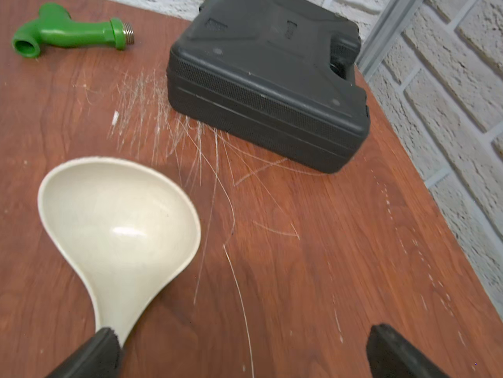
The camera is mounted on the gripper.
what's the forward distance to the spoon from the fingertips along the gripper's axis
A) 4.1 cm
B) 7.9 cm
B) 7.9 cm
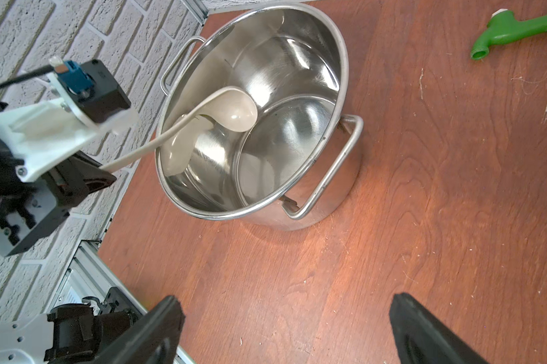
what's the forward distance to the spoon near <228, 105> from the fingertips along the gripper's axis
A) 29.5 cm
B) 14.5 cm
A) 29.5 cm
